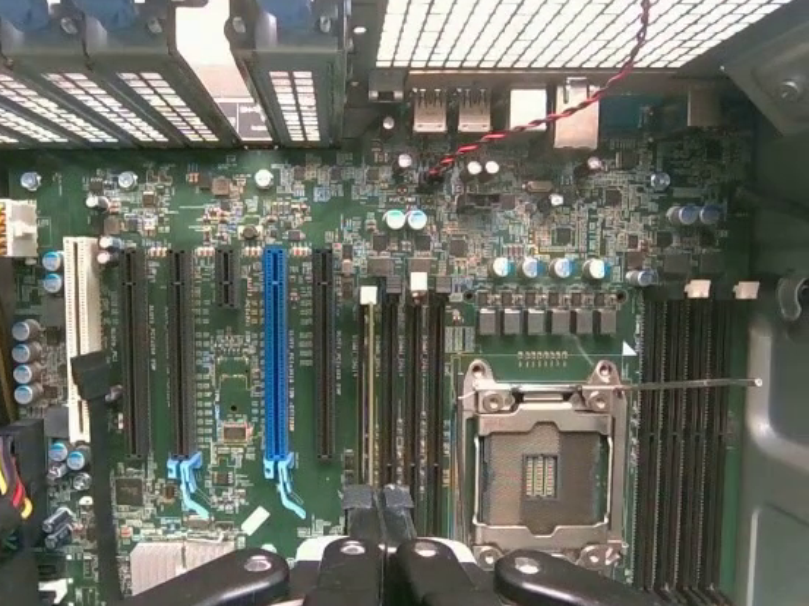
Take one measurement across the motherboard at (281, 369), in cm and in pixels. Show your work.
Physical size ~ 30.3 cm
Edge pixels: (22, 384), (715, 344)
Apparent size = sqrt((715 - 22)**2 + (384 - 344)**2) = 694 px
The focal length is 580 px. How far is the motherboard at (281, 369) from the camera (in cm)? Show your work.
Distance from the camera = focal length * physical size / apparent size = 580 * 30.3 / 694 = 25.3 cm
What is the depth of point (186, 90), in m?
0.168
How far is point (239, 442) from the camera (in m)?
0.254
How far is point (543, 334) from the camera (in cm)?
25.1
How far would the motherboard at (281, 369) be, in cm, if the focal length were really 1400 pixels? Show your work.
Distance from the camera = focal length * physical size / apparent size = 1400 * 30.3 / 694 = 61.1 cm
